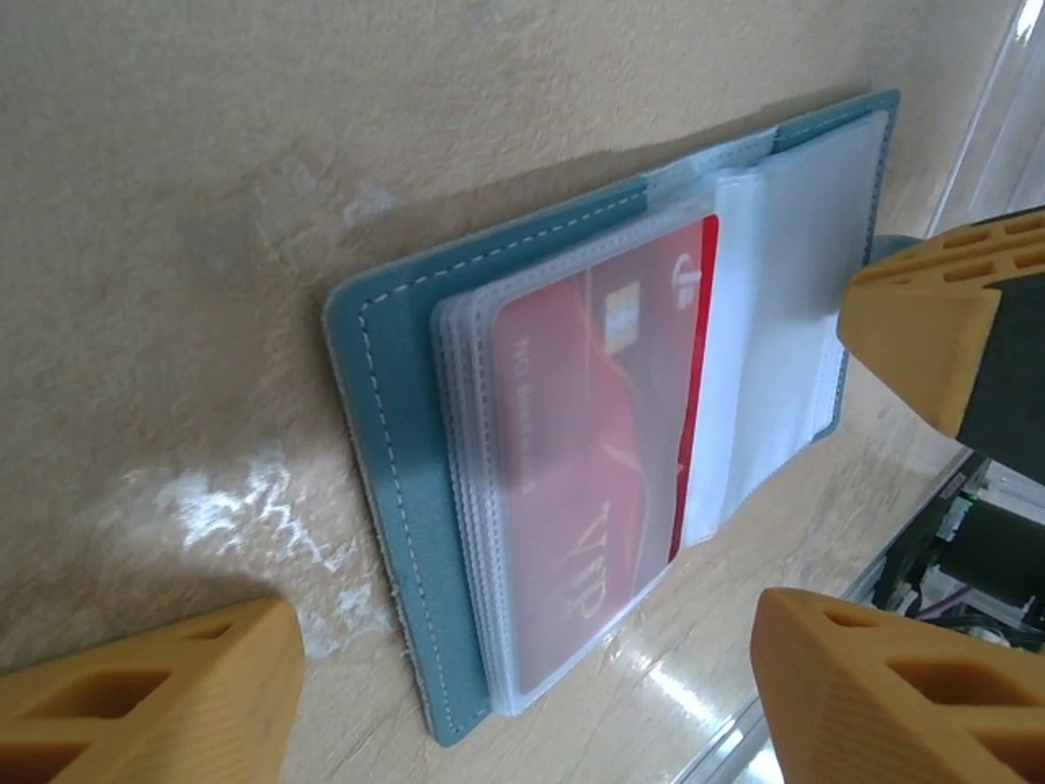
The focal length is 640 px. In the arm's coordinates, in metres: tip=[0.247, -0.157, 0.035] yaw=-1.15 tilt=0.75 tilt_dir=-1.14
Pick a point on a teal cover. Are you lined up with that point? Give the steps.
Teal cover: pixel (392, 490)
Where the gripper would land if it went straight down: (461, 570)
Gap right in the image ~ -0.009 m
Gap up in the image ~ 0.018 m
Image right, in the arm's axes = (cos(yaw), sin(yaw)) = (cos(-1.15), sin(-1.15)) = (0.408, -0.913)
Image up, in the arm's axes = (-sin(yaw), cos(yaw)) = (0.913, 0.408)
Move = gap right * image right + gap up * image up = -0.009 * (0.408, -0.913) + 0.018 * (0.913, 0.408) = (0.013, 0.016) m
Goal = tip + move = (0.247, -0.157) + (0.013, 0.016) = (0.260, -0.141) m
Distance to move = sqrt(0.013**2 + 0.016**2) = 0.021 m
Lined up (within 0.02 m)? 0.021 >= 0.02, so no
